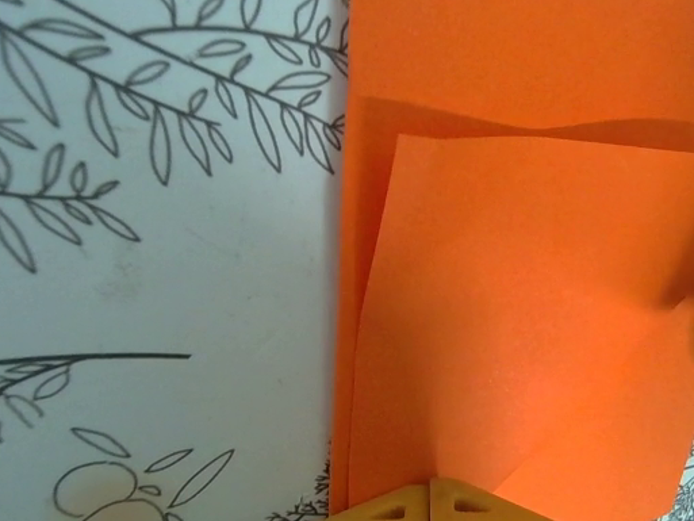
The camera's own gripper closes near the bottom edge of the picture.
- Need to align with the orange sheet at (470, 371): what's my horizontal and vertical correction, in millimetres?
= right: 6, then up: 26
